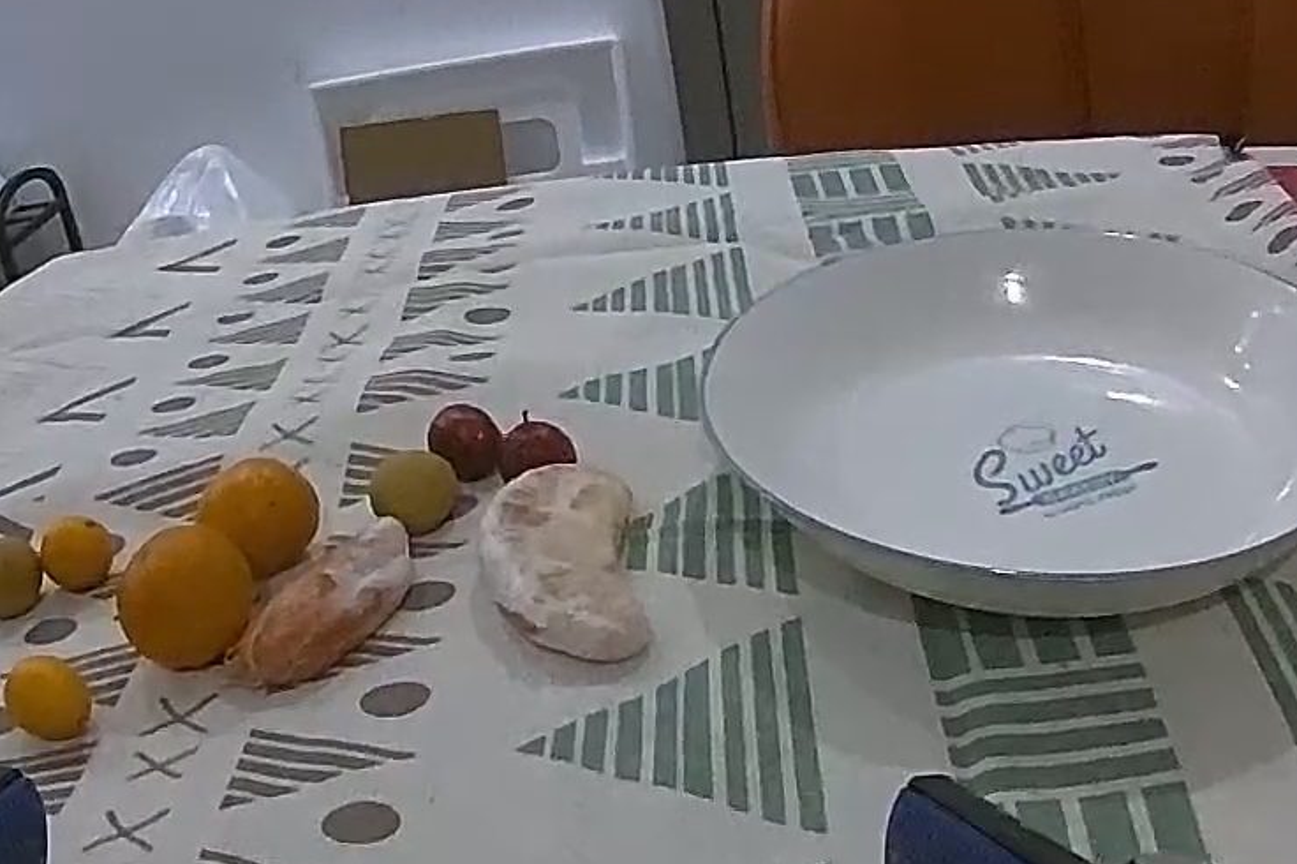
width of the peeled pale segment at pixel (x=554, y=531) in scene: 3.9 cm
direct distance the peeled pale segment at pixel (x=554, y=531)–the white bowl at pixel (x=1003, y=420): 15.0 cm
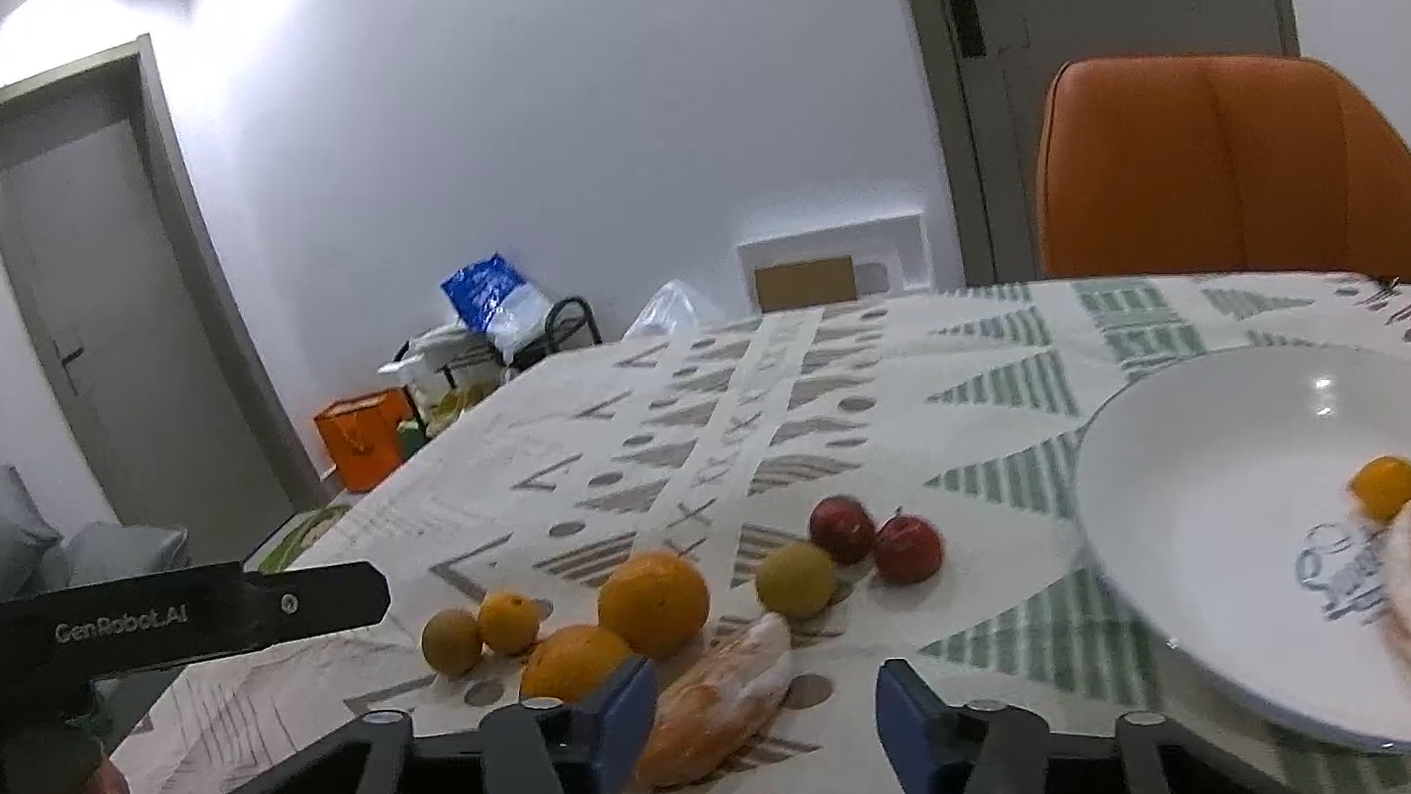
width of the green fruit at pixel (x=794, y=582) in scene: 2.7 cm
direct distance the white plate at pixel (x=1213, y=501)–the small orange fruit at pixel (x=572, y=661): 22.8 cm
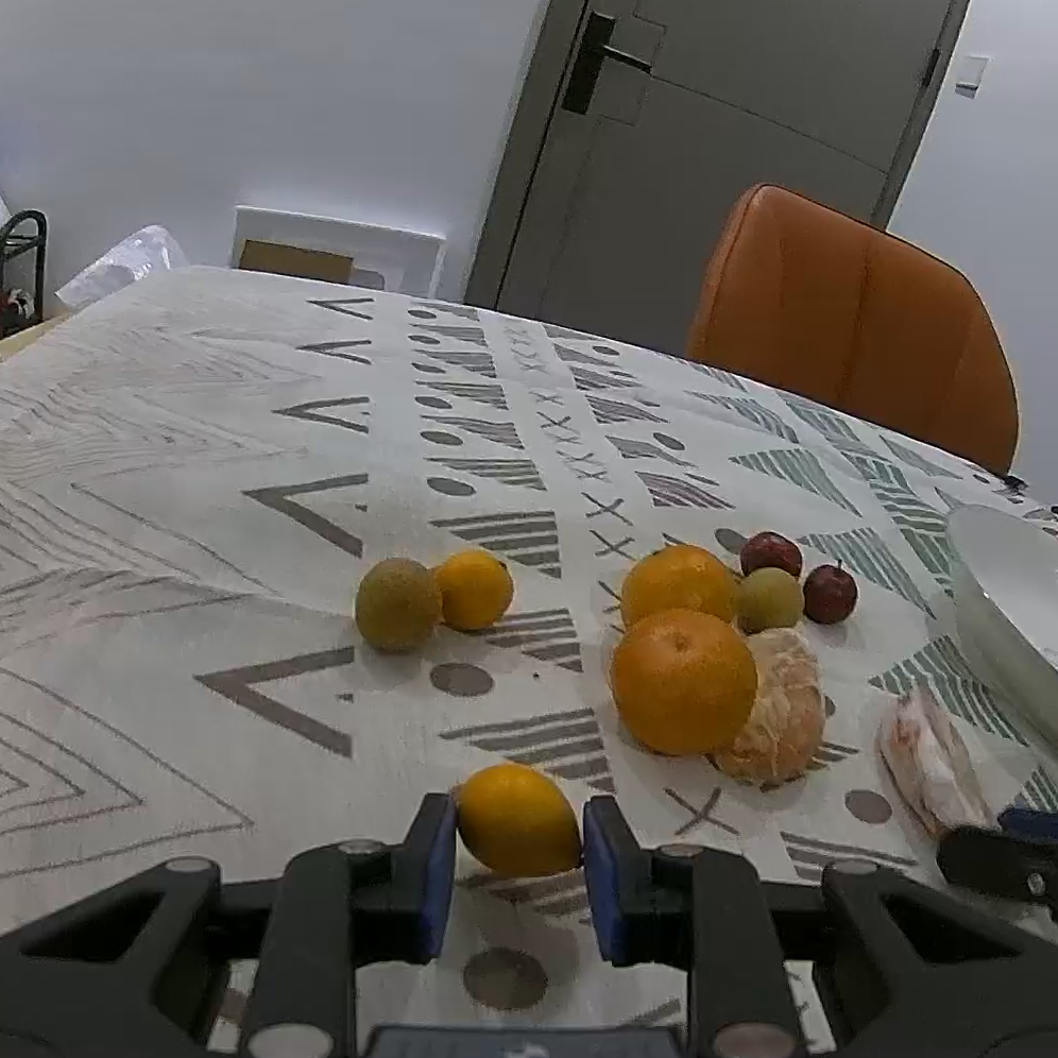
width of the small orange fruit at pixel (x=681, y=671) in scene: 4.2 cm
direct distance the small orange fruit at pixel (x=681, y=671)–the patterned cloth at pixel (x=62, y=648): 16.9 cm
